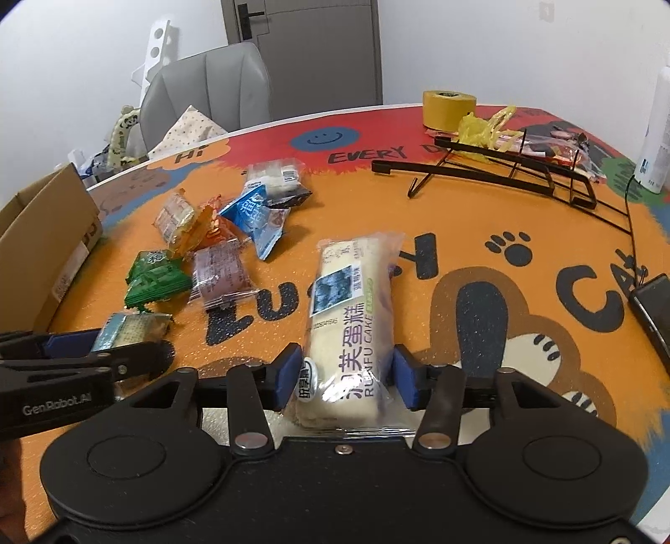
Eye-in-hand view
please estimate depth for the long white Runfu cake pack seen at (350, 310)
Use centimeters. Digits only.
14.3
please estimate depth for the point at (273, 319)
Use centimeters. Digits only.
19.5
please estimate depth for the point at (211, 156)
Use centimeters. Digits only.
41.1
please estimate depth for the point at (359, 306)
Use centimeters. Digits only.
14.3
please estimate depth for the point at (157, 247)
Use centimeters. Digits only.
26.2
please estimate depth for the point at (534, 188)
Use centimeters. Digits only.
26.9
